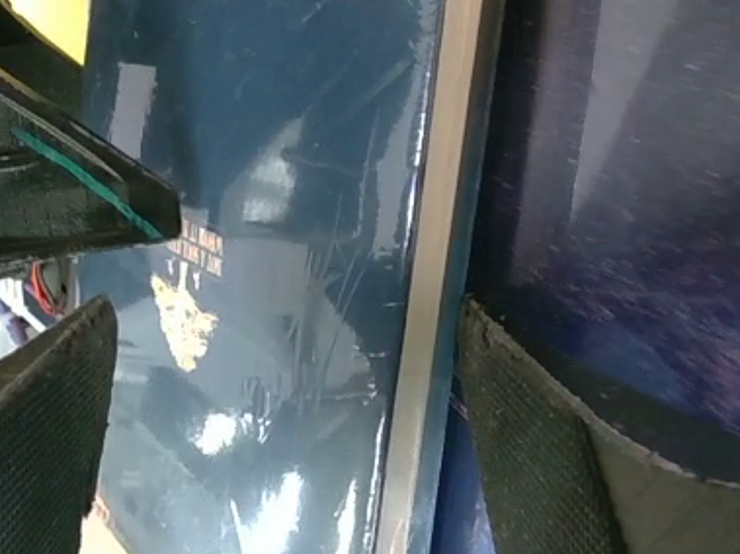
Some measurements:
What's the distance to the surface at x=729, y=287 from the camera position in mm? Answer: 118 mm
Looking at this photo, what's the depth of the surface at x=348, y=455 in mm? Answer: 152 mm
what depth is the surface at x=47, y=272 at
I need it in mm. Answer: 411 mm
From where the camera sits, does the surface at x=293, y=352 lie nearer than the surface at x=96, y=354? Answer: no
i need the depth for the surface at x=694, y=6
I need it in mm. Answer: 112 mm
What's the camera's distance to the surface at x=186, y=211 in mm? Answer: 183 mm
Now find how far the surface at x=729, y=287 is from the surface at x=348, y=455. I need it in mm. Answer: 74 mm
